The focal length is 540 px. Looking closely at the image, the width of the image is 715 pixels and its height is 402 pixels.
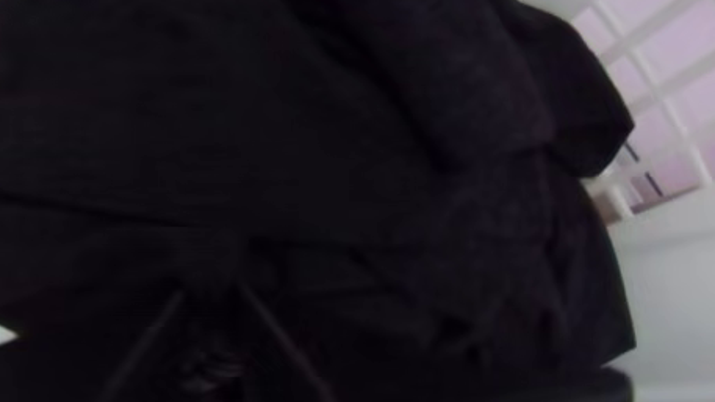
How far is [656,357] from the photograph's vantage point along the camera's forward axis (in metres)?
0.194

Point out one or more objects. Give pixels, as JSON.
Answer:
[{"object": "black cloth", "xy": [251, 85]}]

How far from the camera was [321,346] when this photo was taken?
0.066 meters

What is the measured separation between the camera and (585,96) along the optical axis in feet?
0.562

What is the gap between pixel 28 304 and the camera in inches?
3.79
